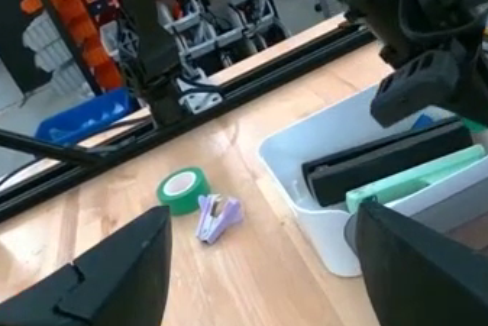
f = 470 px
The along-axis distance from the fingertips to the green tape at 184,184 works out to 40.4 centimeters.
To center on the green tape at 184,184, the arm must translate left.
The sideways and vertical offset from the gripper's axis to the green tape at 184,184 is 5.1 centimeters left and 18.6 centimeters down.
